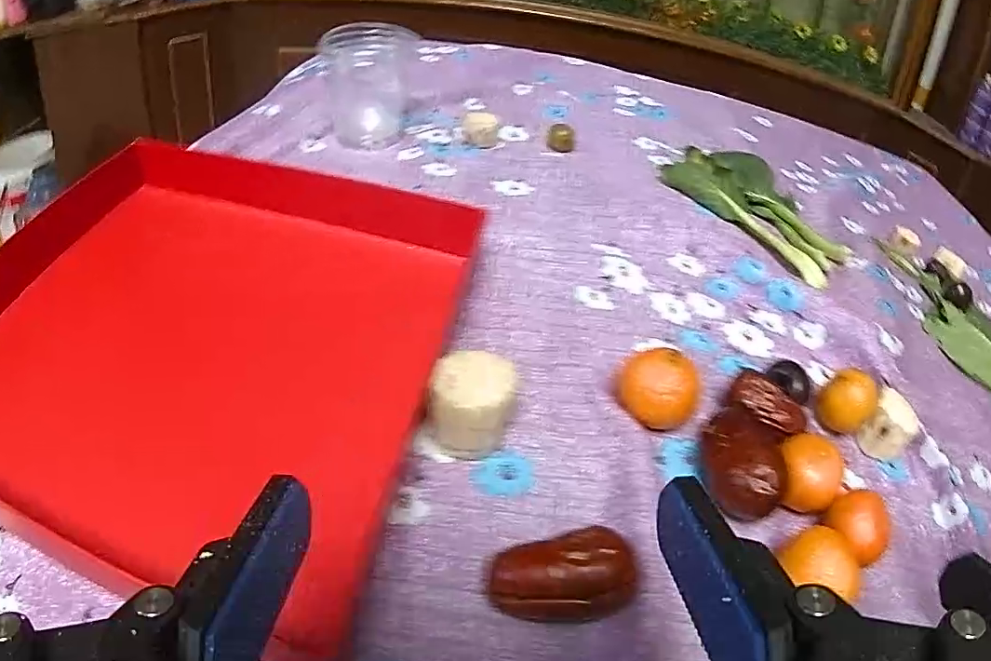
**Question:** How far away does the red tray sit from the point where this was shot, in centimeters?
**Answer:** roughly 24.4 centimetres

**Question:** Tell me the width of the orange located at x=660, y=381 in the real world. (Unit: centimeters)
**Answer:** roughly 3.6 centimetres

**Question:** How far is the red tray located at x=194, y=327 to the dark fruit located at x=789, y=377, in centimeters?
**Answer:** roughly 28.4 centimetres

